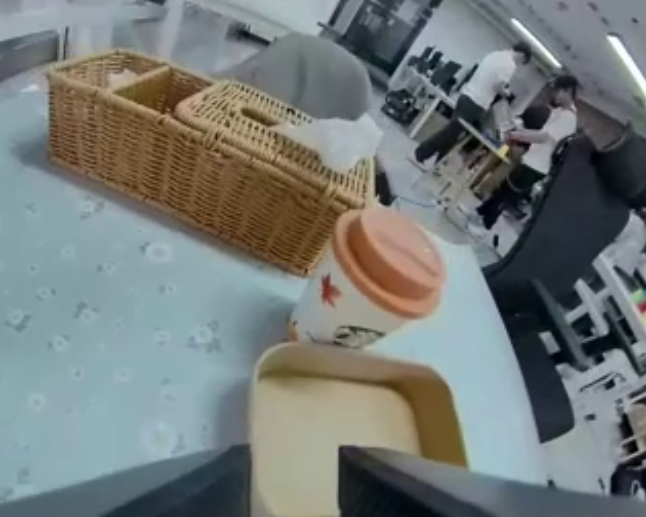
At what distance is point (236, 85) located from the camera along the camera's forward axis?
1.012 ft

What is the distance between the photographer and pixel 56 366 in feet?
0.482

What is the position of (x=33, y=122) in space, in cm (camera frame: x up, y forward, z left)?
(17.0, 26.3, 32.7)

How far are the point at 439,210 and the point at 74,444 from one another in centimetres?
306.5

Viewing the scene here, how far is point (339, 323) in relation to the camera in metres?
0.199

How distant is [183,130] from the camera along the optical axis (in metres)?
0.223

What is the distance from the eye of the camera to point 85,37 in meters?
1.245

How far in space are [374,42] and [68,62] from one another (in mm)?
6106

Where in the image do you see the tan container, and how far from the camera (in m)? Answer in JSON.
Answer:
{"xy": [353, 423], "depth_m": 0.220}

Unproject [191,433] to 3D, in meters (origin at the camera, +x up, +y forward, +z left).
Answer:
(-0.109, 0.164, 0.081)

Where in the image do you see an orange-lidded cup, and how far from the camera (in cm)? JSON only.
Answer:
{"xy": [370, 282], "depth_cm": 17.4}

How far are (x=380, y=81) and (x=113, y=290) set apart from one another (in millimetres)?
6342

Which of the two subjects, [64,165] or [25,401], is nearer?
[25,401]

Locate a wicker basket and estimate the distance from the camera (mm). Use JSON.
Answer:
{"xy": [202, 161], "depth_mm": 242}

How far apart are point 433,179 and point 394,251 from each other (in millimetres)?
3597

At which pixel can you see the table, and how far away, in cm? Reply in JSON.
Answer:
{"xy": [37, 325], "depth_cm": 15.5}

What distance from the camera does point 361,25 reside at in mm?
4844

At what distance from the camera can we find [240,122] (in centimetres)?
25.4

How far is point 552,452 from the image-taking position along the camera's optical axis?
141.7 cm

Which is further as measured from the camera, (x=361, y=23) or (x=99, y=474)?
(x=361, y=23)

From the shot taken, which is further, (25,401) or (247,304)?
(247,304)
